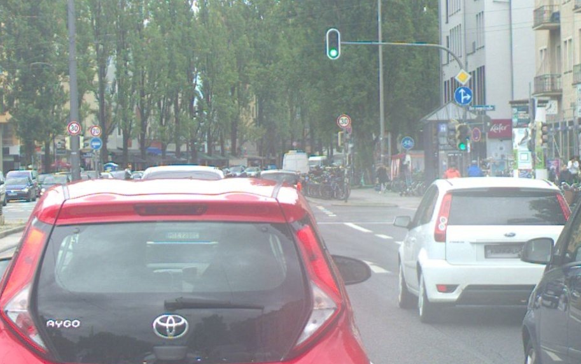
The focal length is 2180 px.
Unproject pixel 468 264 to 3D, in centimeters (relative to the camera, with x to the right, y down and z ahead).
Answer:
(171, 78, 2098)

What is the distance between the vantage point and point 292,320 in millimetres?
8280

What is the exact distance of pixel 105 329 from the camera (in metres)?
8.12

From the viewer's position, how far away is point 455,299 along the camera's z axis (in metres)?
21.0

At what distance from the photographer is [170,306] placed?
8.14 meters

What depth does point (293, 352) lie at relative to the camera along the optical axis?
8.18m

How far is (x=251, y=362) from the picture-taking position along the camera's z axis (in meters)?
8.13

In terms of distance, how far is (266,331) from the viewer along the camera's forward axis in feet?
26.8

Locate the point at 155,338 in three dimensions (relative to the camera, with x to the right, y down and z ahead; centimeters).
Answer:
(-51, 58, 815)

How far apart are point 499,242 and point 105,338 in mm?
13135

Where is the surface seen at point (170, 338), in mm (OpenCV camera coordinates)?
(-448, 578, 8127)

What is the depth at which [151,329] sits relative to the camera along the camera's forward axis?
809cm

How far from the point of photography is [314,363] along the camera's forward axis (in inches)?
322
